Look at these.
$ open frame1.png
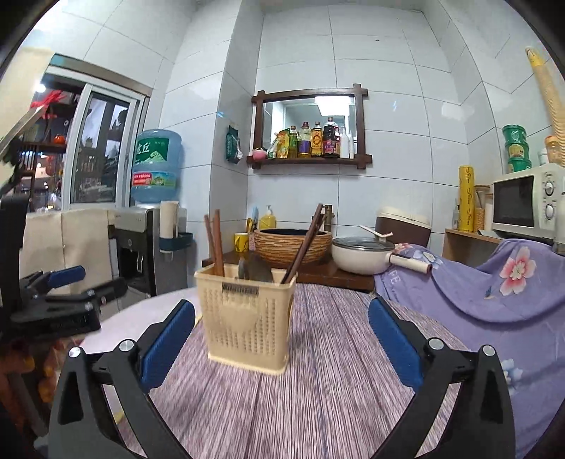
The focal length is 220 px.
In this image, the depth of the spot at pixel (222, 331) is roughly 296 mm.
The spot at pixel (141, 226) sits 833 mm from the camera.
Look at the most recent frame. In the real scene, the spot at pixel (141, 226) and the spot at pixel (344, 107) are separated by 1326 mm, point to point.
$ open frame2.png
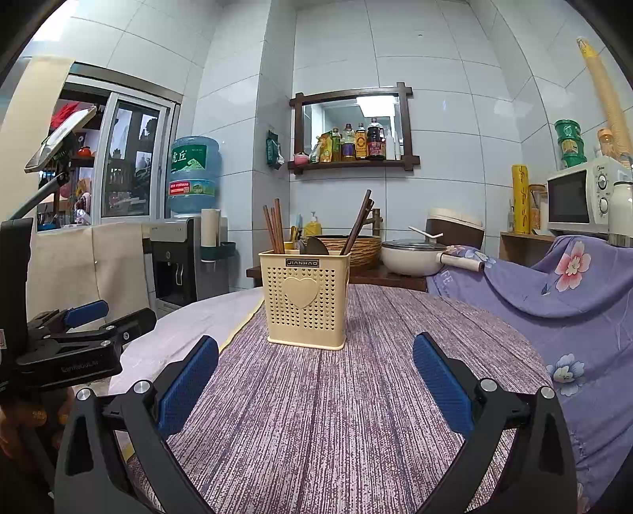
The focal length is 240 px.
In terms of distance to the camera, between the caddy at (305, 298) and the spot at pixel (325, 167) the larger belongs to the spot at pixel (325, 167).
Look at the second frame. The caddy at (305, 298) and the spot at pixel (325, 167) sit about 1133 mm from each other.
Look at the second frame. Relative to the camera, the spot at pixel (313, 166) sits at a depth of 1316 mm.
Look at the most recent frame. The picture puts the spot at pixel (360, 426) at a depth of 207 mm.
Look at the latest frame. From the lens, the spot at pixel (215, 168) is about 1083 mm away.
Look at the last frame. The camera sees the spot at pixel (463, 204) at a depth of 1134 mm.
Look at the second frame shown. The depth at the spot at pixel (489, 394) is 58 mm.
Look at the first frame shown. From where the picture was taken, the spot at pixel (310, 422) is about 191 mm away.
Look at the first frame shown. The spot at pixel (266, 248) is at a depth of 952 mm.
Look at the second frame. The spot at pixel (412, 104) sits 1118 mm from the camera.
